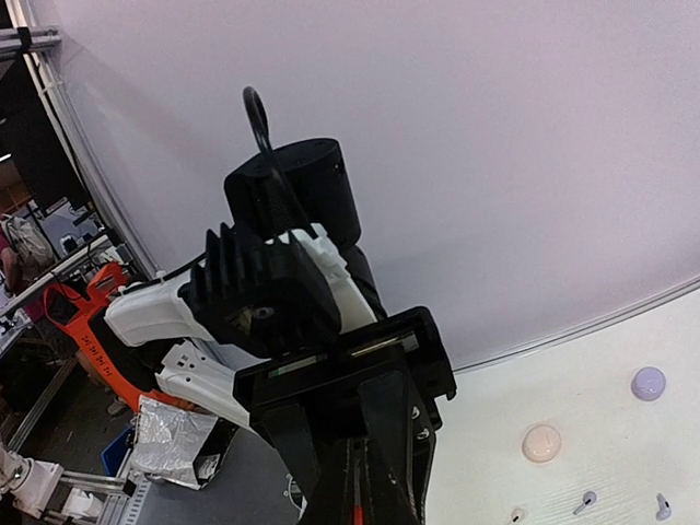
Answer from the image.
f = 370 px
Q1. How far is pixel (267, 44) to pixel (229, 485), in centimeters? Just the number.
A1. 64.6

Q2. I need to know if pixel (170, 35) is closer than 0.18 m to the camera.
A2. no

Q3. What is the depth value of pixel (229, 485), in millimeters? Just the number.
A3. 513

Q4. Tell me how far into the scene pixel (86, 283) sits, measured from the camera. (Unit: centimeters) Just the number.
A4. 65.1

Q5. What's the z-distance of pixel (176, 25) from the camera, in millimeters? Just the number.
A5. 372

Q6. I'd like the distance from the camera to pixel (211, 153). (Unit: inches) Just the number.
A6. 18.2

